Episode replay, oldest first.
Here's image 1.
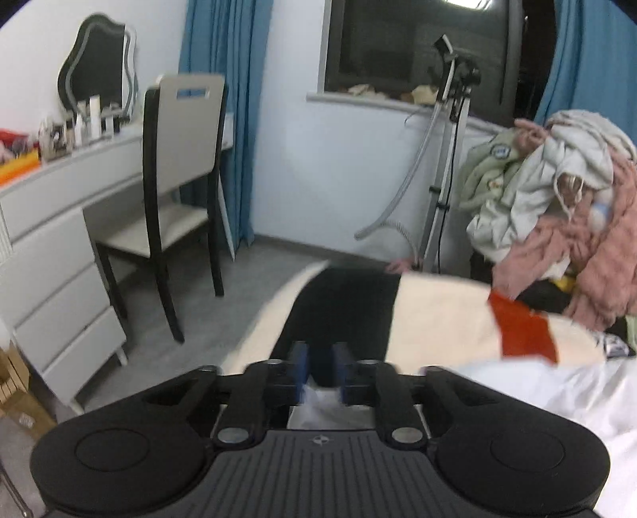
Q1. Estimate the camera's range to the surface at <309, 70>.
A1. 106.7 cm.

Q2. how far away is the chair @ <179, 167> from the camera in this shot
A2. 74.1 cm.

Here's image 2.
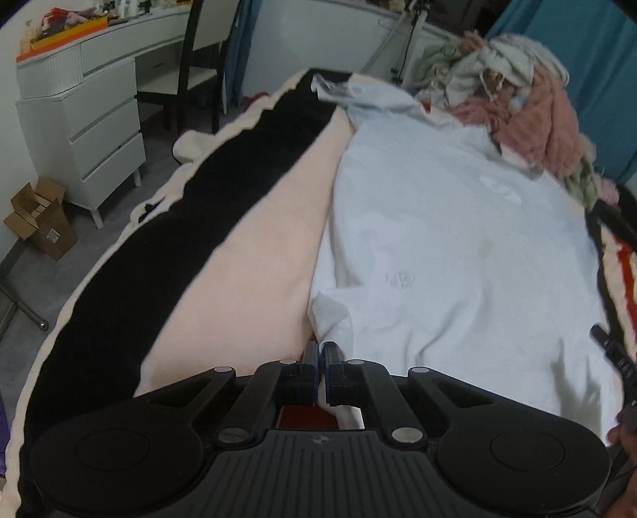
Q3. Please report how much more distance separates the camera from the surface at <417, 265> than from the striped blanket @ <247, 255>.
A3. 5.6 cm.

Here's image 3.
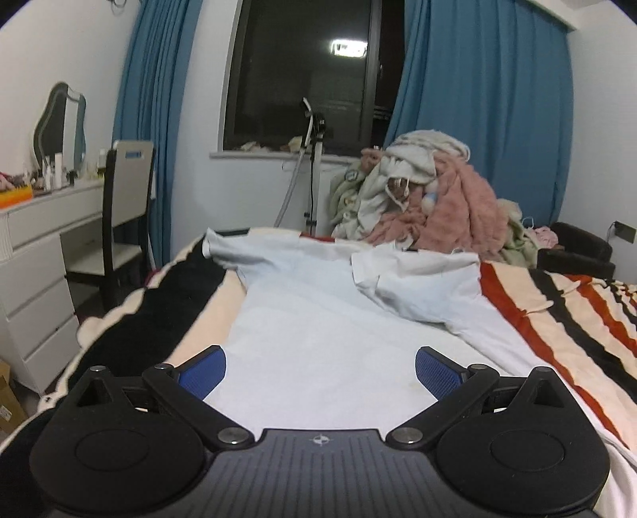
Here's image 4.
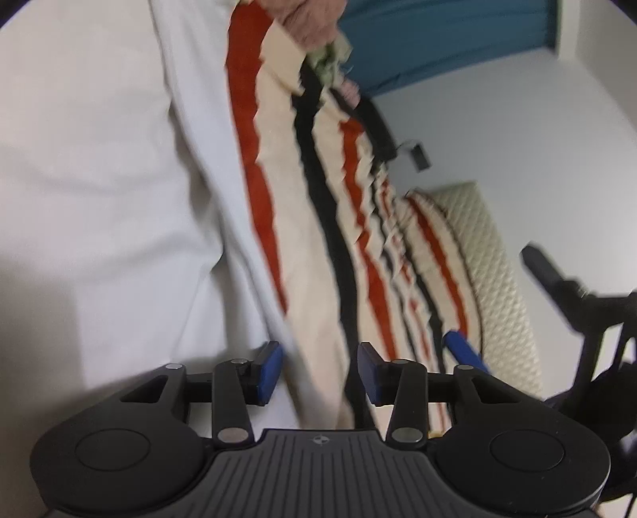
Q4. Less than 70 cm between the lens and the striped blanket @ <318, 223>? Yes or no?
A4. Yes.

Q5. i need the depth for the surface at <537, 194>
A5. 124.8 cm.

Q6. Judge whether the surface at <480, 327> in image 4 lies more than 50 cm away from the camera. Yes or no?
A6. Yes.

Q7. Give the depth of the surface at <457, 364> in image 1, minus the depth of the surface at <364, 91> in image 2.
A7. -28.9 cm.

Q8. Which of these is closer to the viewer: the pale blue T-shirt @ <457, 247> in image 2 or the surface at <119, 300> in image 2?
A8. The surface at <119, 300> in image 2.

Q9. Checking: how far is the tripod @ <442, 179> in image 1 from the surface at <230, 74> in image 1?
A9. 99.2 cm.

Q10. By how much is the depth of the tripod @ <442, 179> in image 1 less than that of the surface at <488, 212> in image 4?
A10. 33.4 cm.

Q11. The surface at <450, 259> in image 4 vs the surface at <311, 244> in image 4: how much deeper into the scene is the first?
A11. 85.0 cm.

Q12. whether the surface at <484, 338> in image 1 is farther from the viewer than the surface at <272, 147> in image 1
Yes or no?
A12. No.

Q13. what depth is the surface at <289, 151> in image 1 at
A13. 127.7 cm.

